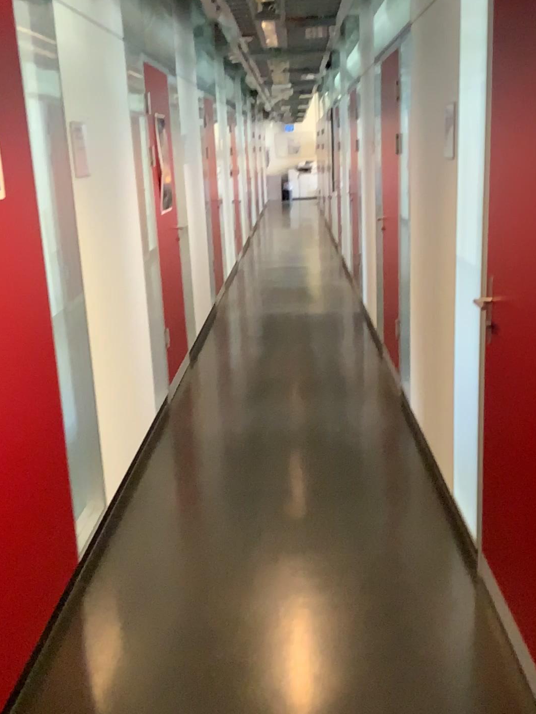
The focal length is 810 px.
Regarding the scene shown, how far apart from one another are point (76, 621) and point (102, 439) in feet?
3.09

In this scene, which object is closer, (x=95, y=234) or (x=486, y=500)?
(x=486, y=500)

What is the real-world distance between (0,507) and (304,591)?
3.80 ft

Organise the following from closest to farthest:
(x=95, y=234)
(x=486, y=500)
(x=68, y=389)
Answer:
1. (x=486, y=500)
2. (x=68, y=389)
3. (x=95, y=234)

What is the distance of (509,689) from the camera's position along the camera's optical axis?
233 cm

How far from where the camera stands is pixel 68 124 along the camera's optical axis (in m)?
3.31

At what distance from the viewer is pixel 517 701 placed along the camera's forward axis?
2283 mm

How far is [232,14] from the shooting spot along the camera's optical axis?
4073mm

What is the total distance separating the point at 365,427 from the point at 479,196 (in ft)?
6.51

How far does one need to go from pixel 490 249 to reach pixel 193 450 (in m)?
2.31

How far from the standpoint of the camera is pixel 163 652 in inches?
103

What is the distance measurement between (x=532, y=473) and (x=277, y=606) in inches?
41.8

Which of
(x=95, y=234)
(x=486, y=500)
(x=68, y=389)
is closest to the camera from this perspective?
(x=486, y=500)

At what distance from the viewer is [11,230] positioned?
2447 mm

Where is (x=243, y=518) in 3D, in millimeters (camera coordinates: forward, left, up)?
(3516, 107, -706)

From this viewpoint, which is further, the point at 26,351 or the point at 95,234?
the point at 95,234

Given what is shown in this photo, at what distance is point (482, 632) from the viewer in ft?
8.47

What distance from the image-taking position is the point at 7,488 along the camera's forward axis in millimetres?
2385

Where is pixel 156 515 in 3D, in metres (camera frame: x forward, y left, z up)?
(3.60, 0.50, -0.71)

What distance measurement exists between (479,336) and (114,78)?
2.26 m

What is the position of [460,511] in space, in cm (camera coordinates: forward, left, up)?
(331, -79, -64)

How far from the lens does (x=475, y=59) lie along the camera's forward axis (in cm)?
278
